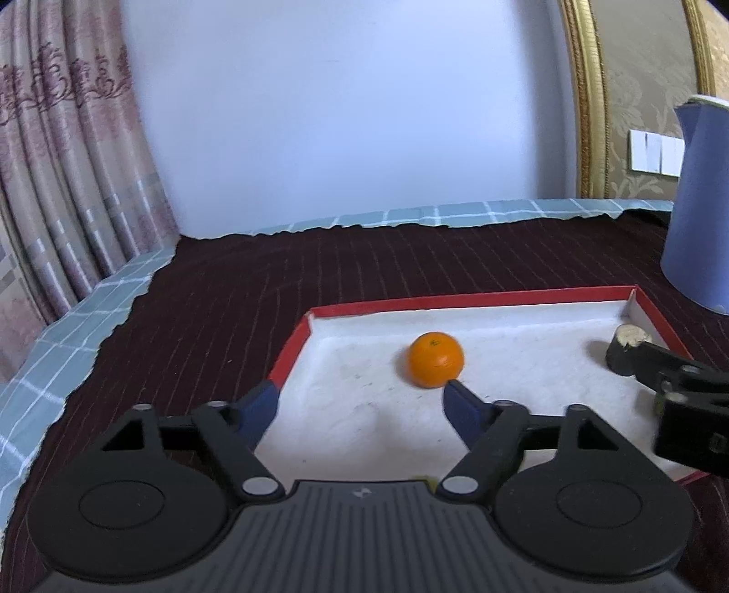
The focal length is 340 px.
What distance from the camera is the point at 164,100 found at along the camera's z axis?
31.15 inches

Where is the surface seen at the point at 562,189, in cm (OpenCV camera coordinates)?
(49.0, -27.5, 69.5)

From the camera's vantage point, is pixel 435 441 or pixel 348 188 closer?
pixel 435 441

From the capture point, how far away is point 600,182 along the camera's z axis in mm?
557

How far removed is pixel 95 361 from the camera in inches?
13.83

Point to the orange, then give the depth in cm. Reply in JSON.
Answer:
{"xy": [436, 359], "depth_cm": 23.4}

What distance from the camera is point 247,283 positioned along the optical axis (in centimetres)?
44.8

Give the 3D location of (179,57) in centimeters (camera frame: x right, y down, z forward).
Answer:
(-53.5, -72.4, 70.2)

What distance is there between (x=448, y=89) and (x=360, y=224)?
408mm

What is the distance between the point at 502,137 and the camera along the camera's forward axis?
0.674 m

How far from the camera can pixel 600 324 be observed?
0.255 m

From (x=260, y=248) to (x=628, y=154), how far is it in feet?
2.520

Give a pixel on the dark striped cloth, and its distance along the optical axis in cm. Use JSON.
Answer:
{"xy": [228, 292], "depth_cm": 43.8}

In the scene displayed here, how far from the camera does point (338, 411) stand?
245 millimetres

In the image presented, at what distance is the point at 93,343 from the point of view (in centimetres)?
40.2

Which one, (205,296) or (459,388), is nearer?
(459,388)

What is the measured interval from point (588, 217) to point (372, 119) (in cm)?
53.8

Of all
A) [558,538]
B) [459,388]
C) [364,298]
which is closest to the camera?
[558,538]
